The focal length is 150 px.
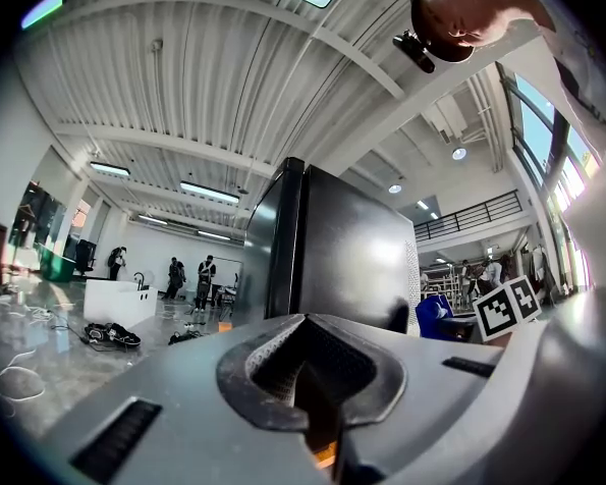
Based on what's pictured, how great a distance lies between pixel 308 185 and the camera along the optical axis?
0.743 feet

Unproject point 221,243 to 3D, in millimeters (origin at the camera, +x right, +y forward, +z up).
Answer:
(-2601, 4604, -22)

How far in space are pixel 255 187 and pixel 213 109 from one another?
68.27 inches

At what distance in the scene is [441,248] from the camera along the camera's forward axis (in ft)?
15.627

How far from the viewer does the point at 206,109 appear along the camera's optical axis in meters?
1.377

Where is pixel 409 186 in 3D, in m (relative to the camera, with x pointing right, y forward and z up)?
(4.217, 5.160, 2.185)

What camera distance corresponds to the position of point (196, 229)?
4.477m

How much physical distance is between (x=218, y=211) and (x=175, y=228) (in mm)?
1969

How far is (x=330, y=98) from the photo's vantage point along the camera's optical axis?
51.22 inches

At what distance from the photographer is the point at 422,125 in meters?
2.850

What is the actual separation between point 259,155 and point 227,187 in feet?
4.285

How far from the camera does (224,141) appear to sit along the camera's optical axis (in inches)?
74.93

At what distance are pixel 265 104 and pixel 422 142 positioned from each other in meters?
4.540

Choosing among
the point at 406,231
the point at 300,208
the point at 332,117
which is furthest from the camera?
the point at 332,117

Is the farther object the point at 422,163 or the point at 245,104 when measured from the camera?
the point at 422,163

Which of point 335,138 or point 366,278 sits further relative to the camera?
point 335,138

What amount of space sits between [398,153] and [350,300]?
5.521 meters

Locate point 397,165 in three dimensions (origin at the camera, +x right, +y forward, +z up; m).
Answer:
(3.213, 4.415, 2.610)

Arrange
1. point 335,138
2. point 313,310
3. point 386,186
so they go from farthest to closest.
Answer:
point 386,186
point 335,138
point 313,310

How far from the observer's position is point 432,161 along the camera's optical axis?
3.865 m

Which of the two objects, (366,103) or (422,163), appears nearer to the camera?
(366,103)

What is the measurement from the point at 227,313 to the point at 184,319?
3.735 feet

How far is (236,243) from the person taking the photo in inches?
186.73
